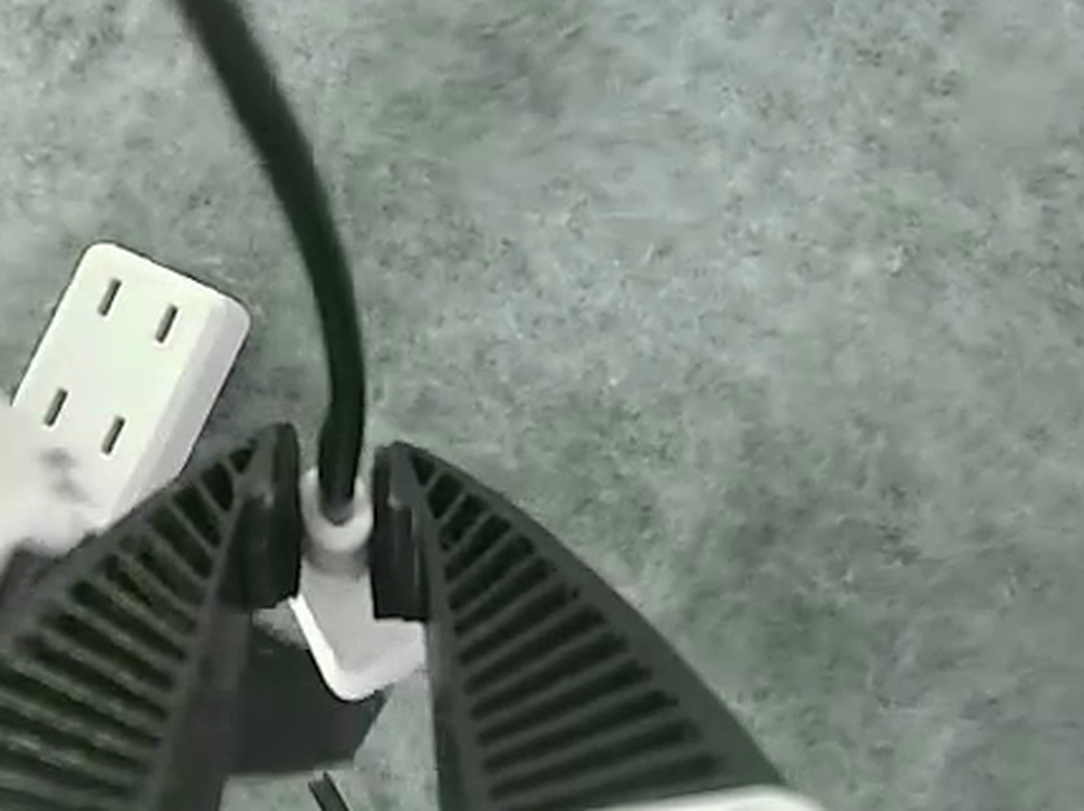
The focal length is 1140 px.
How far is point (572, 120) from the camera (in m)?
0.24
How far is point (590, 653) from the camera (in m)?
0.10
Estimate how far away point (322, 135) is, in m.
0.24
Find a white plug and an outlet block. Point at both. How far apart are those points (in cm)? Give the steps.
White plug: at (349, 640), depth: about 13.6 cm
Outlet block: at (122, 370), depth: about 21.6 cm
Offset in the image plane: about 5.2 cm
Depth offset = 21.6 - 13.6 = 8.0 cm
Distance = sqrt(offset in the image plane^2 + depth offset^2) = sqrt(5.2^2 + 8.0^2) = 9.5 cm
